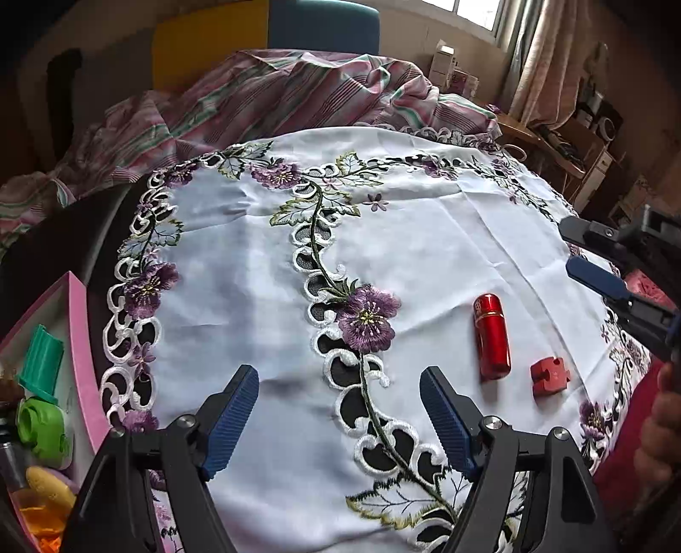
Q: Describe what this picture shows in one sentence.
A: A gripper is held over a white tablecloth with purple flower embroidery, where a red cylinder and a small red block lie, with a pink-edged box of items on the left and striped fabric behind.
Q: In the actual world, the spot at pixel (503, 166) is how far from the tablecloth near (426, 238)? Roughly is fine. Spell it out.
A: Thirty-six centimetres
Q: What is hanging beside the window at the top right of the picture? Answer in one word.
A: Curtain
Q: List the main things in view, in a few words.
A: Gripper jaws, embroidered tablecloth, red cylinder, red block, pink-edged box, striped fabric, window, curtain, hand
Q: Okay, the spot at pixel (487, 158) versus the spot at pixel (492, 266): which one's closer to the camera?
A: The spot at pixel (492, 266)
